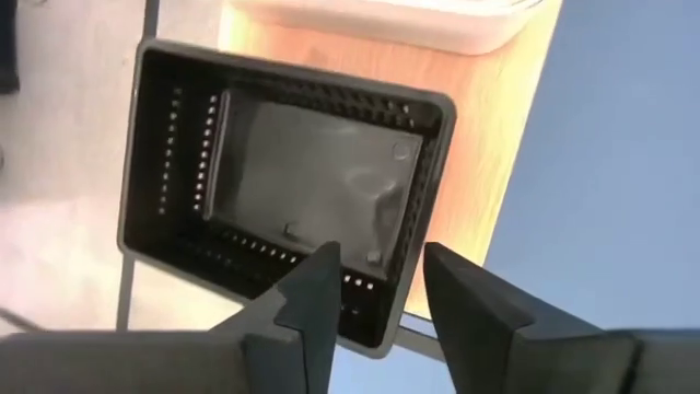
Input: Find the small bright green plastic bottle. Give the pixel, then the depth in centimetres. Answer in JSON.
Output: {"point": null, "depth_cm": null}
Input: Distance from camera to the spot at pixel (84, 271): does it exceed 300 centimetres? Answer in JSON.
Output: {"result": false}
Input: Find the distance between the spot at pixel (179, 128) and the spot at pixel (473, 270). In centimetres, please. Answer in JSON.
Output: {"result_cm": 18.3}
Input: Point to the top black basket. Answer in JSON.
Output: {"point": [296, 197]}
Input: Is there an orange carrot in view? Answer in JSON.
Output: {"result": false}
